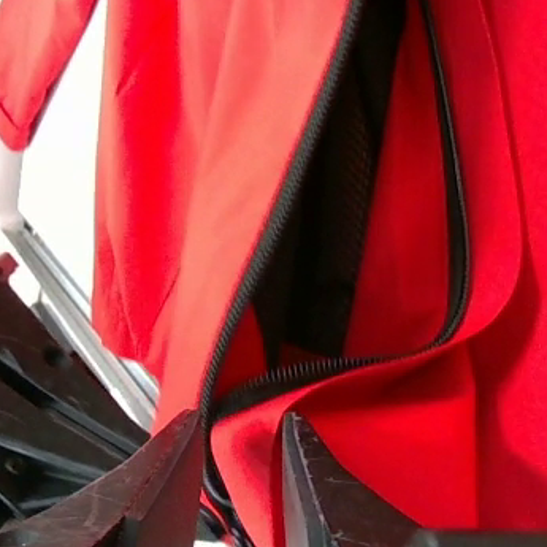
[request] whats the distance to the zipper from the gripper fingers
[reply] roughly 0.017 meters
